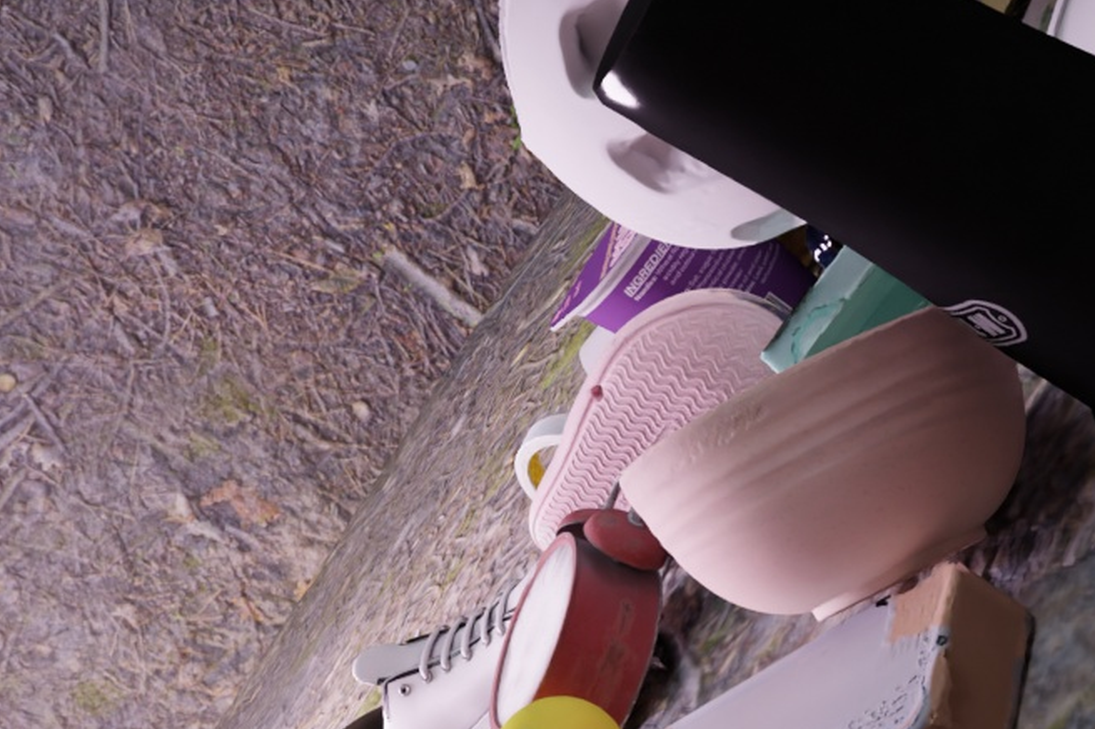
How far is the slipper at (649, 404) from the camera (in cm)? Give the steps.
Edge pixels: (527, 521), (782, 315)
Actual size across the view ≈ 17.9 cm
Size in pixels = √((782 - 527)² + (521 - 315)²) = 328 px
Focal length ≈ 1530 px
Distance from the camera = focal length · actual size / size in pixels = 1530 · 17.9 / 328 = 83.5 cm
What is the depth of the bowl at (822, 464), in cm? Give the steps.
Edge pixels: (665, 551), (1019, 375)
Actual size across the view ≈ 14.0 cm
Size in pixels = √((1019 - 665)² + (551 - 375)²) = 395 px
Distance from the camera = focal length · actual size / size in pixels = 1530 · 14.0 / 395 = 54.2 cm
